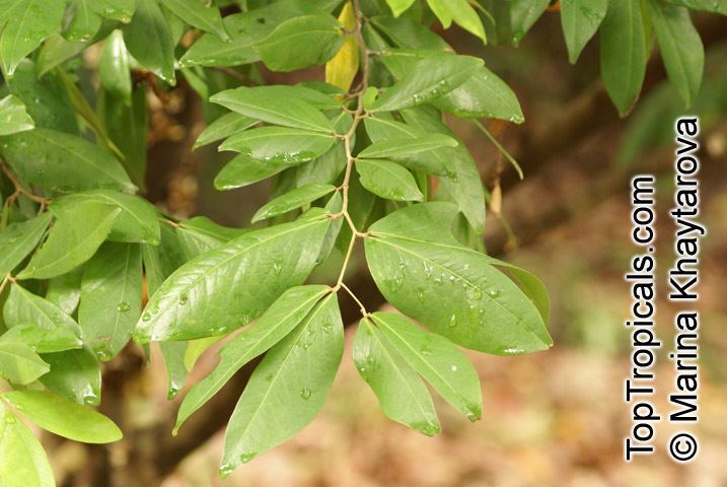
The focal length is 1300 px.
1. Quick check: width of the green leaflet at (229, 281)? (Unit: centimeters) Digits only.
3.2
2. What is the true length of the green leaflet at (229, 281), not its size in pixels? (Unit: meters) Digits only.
0.090
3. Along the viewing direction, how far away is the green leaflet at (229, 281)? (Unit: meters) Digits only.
0.528
